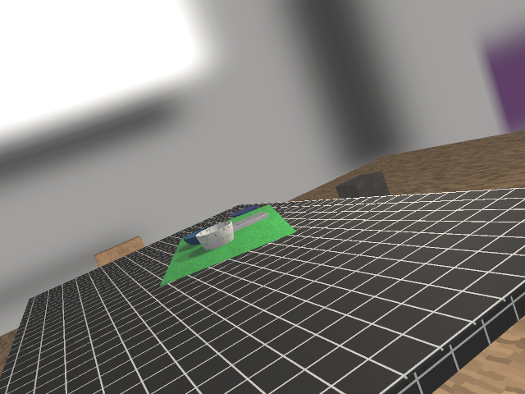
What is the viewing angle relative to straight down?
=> About 83 degrees.
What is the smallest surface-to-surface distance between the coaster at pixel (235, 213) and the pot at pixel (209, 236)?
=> About 0.299 m.
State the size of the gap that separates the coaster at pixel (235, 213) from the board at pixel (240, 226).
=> About 0.160 m.
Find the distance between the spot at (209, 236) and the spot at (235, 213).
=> About 0.443 m.
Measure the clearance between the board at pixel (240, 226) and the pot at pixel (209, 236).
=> About 0.041 m.
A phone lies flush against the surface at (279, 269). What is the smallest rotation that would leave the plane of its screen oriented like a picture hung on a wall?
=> About 90 degrees.
